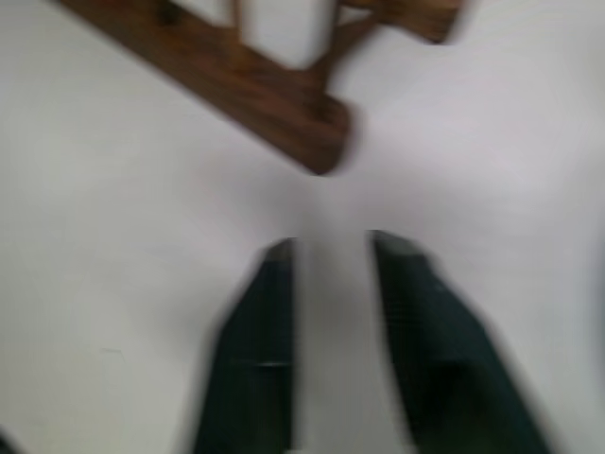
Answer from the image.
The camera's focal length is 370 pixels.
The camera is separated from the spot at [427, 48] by 0.181 metres.
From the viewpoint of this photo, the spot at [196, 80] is 0.149 metres away.
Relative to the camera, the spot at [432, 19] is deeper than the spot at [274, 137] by 0.029 metres.
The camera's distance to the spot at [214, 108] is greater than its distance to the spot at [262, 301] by 0.081 metres.
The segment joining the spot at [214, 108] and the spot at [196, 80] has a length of 0.012 metres.
